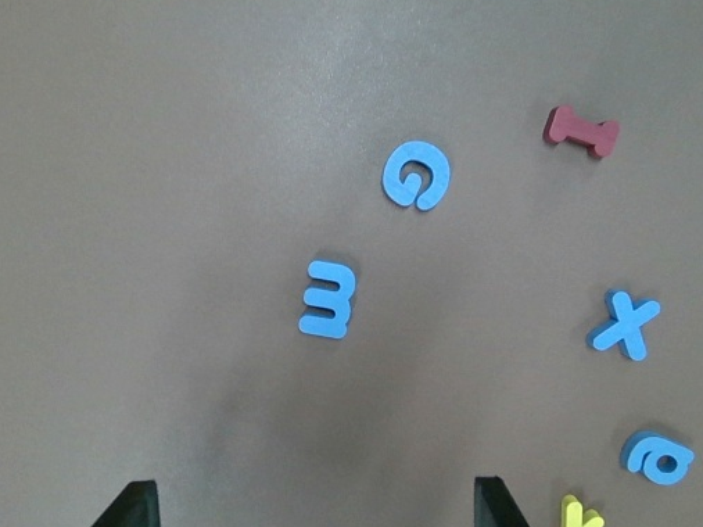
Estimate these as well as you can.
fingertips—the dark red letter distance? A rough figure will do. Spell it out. Twenty centimetres
